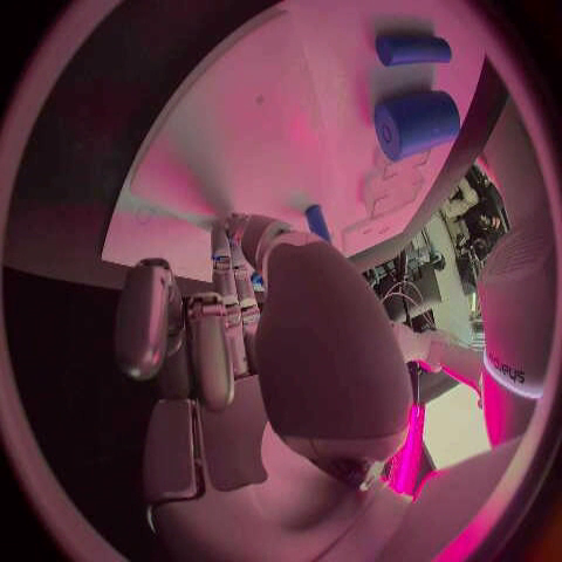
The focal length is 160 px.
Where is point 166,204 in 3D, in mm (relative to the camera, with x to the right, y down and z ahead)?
(-88, -48, 101)

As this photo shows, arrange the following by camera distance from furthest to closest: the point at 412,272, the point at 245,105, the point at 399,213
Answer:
the point at 412,272 > the point at 399,213 > the point at 245,105

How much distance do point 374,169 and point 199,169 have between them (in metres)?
0.153

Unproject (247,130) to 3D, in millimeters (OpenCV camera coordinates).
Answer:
(-18, -70, 76)

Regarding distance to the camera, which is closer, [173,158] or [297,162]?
[173,158]

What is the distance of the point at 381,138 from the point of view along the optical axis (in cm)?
8.3

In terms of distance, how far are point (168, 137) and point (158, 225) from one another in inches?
2.95

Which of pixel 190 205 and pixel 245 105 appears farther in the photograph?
pixel 190 205

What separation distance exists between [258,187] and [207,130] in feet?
0.183

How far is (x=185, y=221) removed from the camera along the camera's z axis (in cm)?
12.6

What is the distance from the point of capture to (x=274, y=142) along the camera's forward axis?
0.087 meters

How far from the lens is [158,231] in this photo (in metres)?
0.121

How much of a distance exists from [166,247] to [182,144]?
4.20 inches

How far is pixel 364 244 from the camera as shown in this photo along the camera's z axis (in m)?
0.309

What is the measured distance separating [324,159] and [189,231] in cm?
13.4

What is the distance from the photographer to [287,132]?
0.083 meters

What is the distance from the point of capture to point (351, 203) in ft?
0.544

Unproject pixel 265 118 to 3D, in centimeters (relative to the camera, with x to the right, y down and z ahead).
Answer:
(-0.7, -7.4, 7.2)

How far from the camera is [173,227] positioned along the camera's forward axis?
0.126 m

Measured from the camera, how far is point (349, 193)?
15.0cm

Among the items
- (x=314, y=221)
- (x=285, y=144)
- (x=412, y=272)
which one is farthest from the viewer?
(x=412, y=272)

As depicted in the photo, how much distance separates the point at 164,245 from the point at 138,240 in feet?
0.094

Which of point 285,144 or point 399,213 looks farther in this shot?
point 399,213
